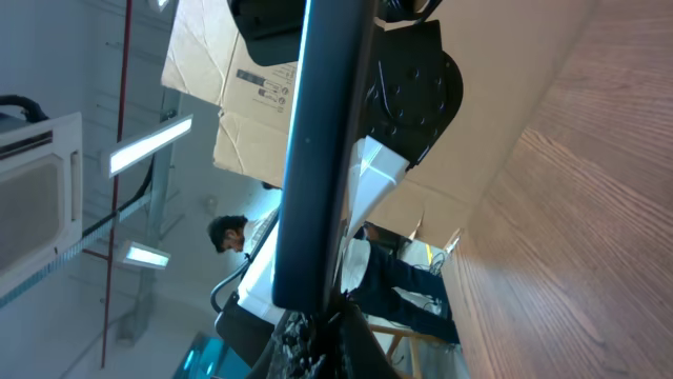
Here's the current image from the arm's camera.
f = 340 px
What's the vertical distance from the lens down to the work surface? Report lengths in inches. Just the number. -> 15.2
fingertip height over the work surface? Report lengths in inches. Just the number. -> 14.6
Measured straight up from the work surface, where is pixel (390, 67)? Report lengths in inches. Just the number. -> 14.6
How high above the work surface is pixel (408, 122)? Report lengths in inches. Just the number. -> 13.7
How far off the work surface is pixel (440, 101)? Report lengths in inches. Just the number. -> 13.2
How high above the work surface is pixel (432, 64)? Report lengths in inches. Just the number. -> 13.8
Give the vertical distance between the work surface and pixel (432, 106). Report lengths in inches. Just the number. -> 13.3
